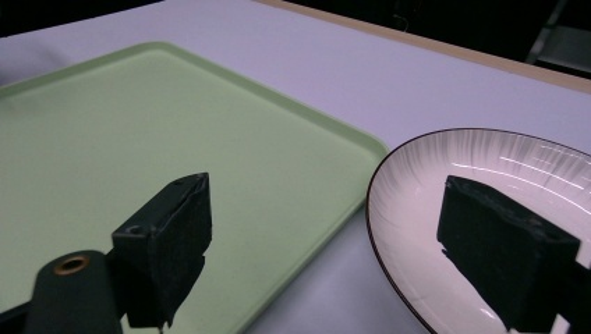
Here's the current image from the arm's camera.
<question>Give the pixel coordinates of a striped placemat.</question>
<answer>not in the image</answer>
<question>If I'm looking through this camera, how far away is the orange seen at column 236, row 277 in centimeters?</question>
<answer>not in this picture</answer>
<question>Give a pixel on the plate, and its distance along the optical axis in centimeters.</question>
<answer>column 481, row 173, 22.4 cm</answer>
<question>Locate the tray and estimate the distance from the camera (centimeters).</question>
<answer>column 140, row 139, 27.7 cm</answer>
